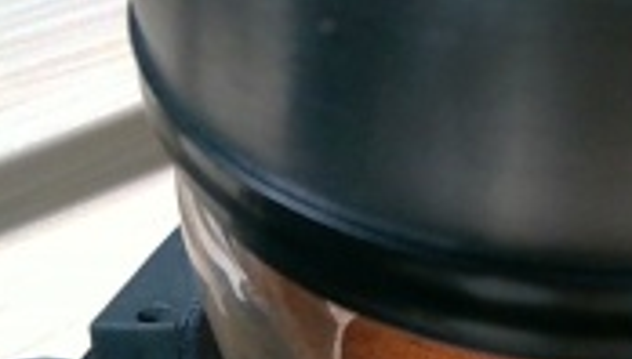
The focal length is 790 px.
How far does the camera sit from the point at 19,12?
408 millimetres

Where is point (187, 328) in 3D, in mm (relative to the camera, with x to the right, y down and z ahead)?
(-12, 14, 78)

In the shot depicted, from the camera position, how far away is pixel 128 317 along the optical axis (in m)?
0.080

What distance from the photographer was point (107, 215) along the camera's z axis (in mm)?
298

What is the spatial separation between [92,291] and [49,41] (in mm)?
160

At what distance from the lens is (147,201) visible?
0.300 meters

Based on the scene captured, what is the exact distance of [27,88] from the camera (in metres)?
0.363

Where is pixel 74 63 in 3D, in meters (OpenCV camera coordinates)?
(-0.104, -0.051, 0.372)

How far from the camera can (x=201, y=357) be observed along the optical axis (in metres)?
0.079

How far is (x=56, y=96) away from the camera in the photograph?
35.7cm

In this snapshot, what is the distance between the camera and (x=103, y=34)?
38.6 cm
